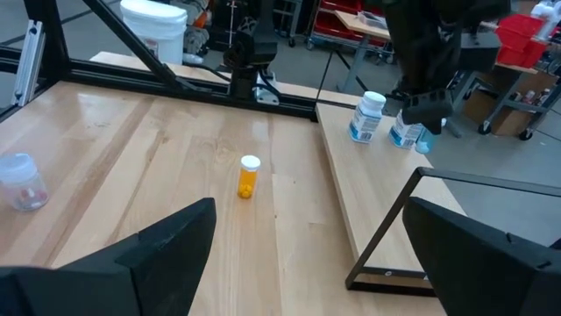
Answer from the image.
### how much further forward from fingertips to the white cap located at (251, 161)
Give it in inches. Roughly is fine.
Around 10 inches.

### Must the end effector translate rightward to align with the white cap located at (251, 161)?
No.

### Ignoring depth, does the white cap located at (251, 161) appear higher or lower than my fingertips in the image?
Higher.

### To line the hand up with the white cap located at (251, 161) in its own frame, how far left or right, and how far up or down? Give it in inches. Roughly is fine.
Left by 2 inches, down by 3 inches.

